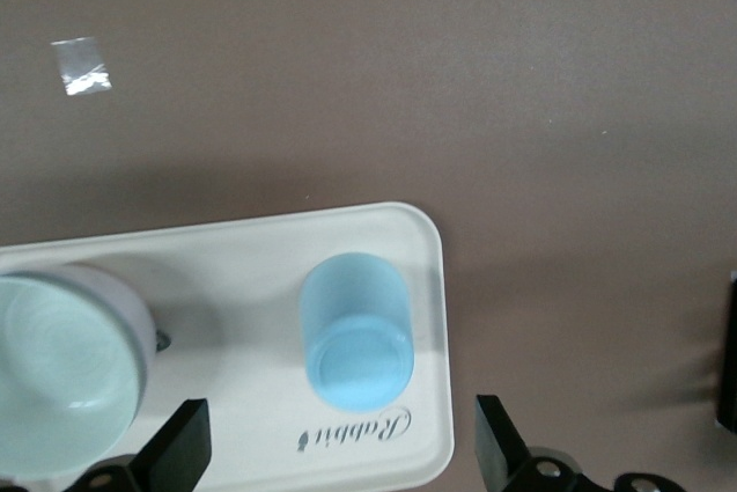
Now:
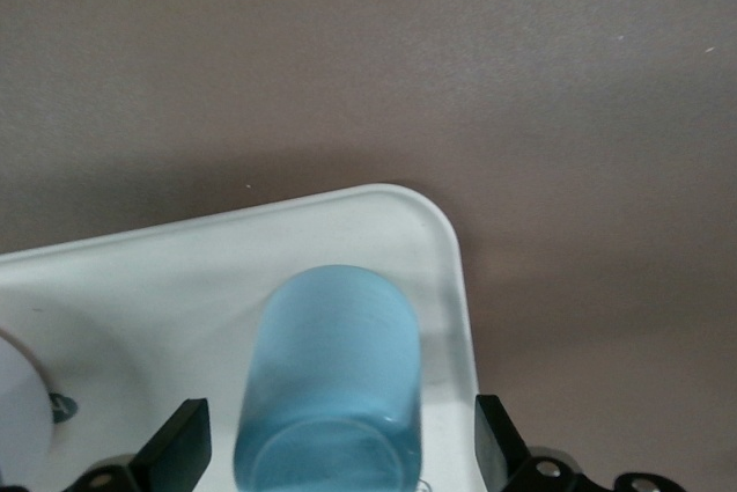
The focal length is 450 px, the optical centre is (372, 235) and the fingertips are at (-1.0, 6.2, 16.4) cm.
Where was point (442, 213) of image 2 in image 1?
[433, 223]
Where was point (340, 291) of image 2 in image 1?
[362, 267]
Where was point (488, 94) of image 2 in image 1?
[467, 149]
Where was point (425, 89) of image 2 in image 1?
[426, 143]
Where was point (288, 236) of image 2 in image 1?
[328, 232]
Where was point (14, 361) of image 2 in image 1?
[137, 302]
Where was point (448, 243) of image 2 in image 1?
[435, 244]
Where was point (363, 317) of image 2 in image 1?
[381, 284]
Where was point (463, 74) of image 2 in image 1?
[451, 136]
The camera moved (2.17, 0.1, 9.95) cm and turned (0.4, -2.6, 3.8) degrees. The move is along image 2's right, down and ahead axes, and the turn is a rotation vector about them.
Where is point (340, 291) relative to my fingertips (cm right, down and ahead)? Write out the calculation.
Same point in image 1: (362, 267)
Lens distortion: small
Without the rotation = (362, 267) rotated by (-0.4, 2.6, -3.8) degrees = (385, 270)
Shift in x = 385 − 340 = 45 px
Pixels from centre = 385 − 372 = 13 px
Depth = (focal length × move right − pixels from centre × move ahead) / shift = (450 × 2.17 − 13 × 9.95) / 45 = (976.5 − 129.35) / 45 = 847.15 / 45 = 18.8 cm
Right of the camera = (x − centre x) × depth / focal length = (340 − 372) × 18.8 / 450 = -1.3 cm
Down from the camera = (y − centre y) × depth / focal length = (291 − 235) × 18.8 / 450 = 2.3 cm
Offset = (right, down, depth) − fingertips = (-1.3, 2.3, 18.8) − (-1.0, 6.2, 16.4) = (-0.3, -3.9, 2.4) cm
If I closed now, would that point be between the fingertips? no
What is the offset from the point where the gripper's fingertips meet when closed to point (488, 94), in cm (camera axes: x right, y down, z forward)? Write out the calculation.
Same point in image 1: (467, 149)
Lens distortion: small
Without the rotation = (467, 149) rotated by (-0.4, 2.6, -3.8) degrees = (483, 145)
Shift in y = 145 − 94 = 51 px
Pixels from centre = 145 − 235 = -90 px
Depth = (focal length × move down − pixels from centre × move ahead) / shift = (450 × 0.1 − (-90) × 9.95) / 51 = (45 − (-895.5)) / 51 = 940.5 / 51 = 18.4 cm
Right of the camera = (x − centre x) × depth / focal length = (488 − 372) × 18.4 / 450 = 4.7 cm
Down from the camera = (y − centre y) × depth / focal length = (94 − 235) × 18.4 / 450 = -5.8 cm
Offset = (right, down, depth) − fingertips = (4.7, -5.8, 18.4) − (-1.0, 6.2, 16.4) = (5.7, -12.0, 2.0) cm
If I closed now, would that point be between the fingertips? no
